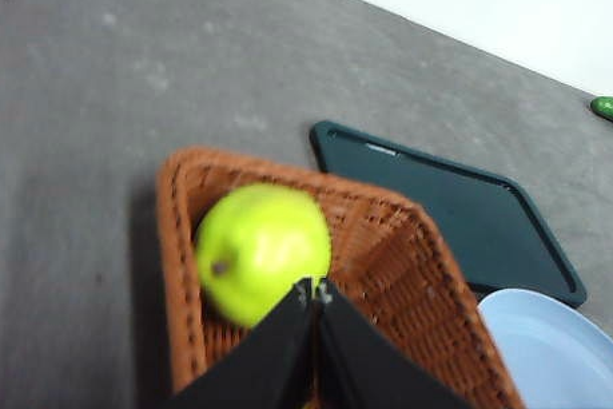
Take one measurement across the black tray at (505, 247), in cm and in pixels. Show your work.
Physical size ~ 24.9 cm
Edge pixels: (366, 133), (580, 304)
Size in the image = sqrt((580 - 366)**2 + (304 - 133)**2) = 274 px
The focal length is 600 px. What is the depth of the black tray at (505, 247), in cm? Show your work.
Depth = focal length * physical size / size in the image = 600 * 24.9 / 274 = 54.5 cm
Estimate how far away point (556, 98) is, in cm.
98.9
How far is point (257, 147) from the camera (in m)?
0.486
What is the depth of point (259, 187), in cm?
32.3
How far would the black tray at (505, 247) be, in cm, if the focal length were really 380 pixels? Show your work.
Depth = focal length * physical size / size in the image = 380 * 24.9 / 274 = 34.5 cm
